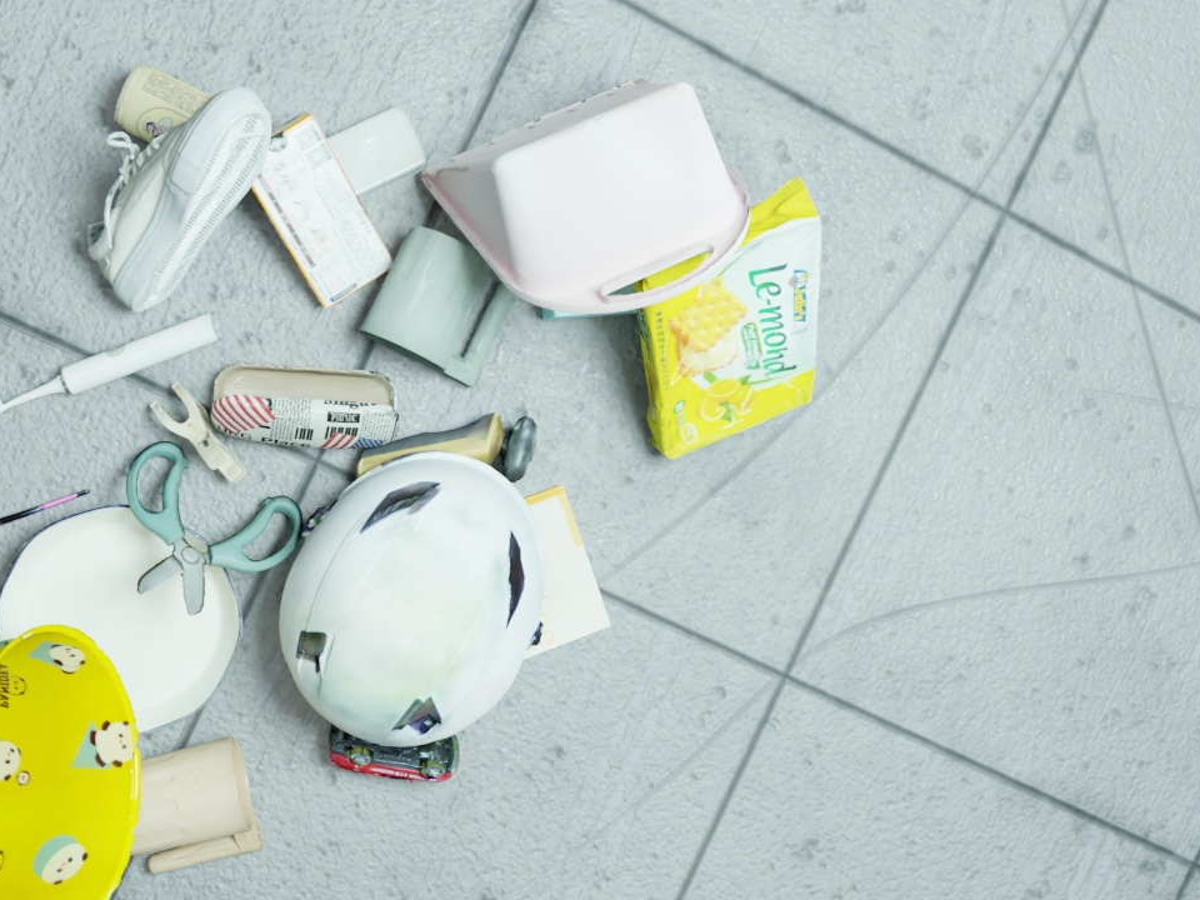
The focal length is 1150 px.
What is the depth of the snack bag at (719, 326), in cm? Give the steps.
Edge pixels: (800, 180), (668, 457)
Actual span: about 26.6 cm
Apparent span = sqrt((800 - 668)^2 + (457 - 180)^2) = 307 px
Depth = focal length * actual span / apparent span = 1150 * 26.6 / 307 = 99.6 cm
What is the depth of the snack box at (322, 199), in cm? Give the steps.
Edge pixels: (273, 136), (360, 289)
Actual span: about 15.1 cm
Apparent span = sqrt((360 - 273)^2 + (289 - 136)^2) = 176 px
Depth = focal length * actual span / apparent span = 1150 * 15.1 / 176 = 98.7 cm
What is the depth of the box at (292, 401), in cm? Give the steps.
Edge pixels: (210, 405), (398, 417)
Actual span: about 16.3 cm
Apparent span = sqrt((398 - 210)^2 + (417 - 405)^2) = 188 px
Depth = focal length * actual span / apparent span = 1150 * 16.3 / 188 = 99.7 cm
